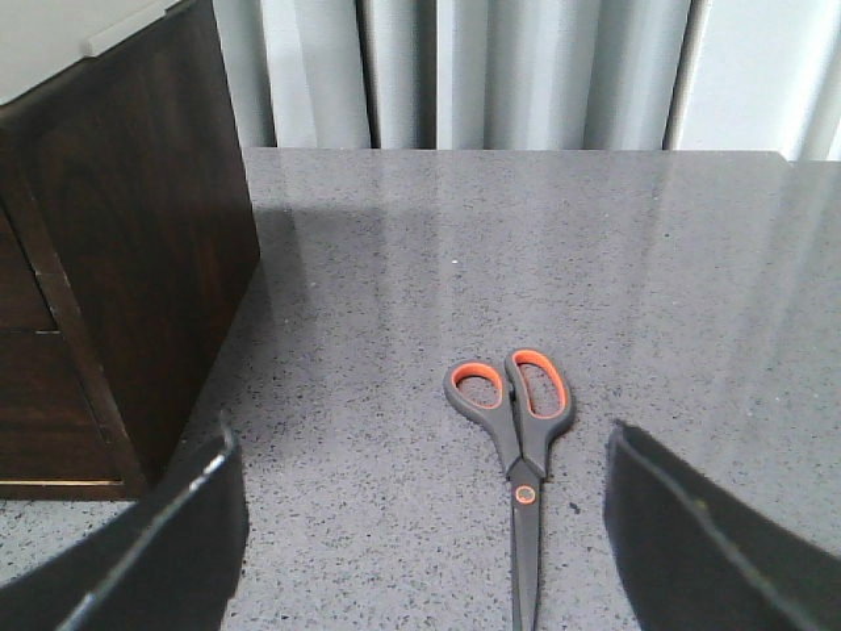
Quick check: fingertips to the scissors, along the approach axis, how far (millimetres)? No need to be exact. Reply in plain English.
The scissors are 220 millimetres ahead.
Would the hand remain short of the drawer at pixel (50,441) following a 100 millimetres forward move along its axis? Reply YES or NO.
YES
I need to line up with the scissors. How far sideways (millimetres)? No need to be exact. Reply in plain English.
Best guess: 57 millimetres right.
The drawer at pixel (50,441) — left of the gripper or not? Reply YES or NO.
YES
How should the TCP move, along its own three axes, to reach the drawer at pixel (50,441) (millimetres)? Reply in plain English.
You'd move 181 millimetres left, 104 millimetres down and 177 millimetres forward.
